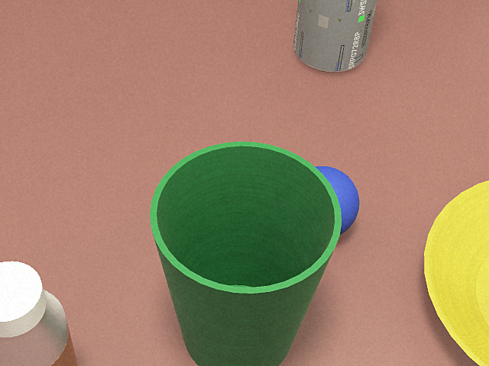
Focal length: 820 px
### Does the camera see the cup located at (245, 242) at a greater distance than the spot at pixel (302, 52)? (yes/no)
No

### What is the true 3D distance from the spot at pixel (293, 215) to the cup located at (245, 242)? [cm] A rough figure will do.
4cm

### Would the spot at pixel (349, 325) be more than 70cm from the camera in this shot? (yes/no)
No

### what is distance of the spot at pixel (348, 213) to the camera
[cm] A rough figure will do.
46cm

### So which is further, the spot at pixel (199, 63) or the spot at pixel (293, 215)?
The spot at pixel (199, 63)

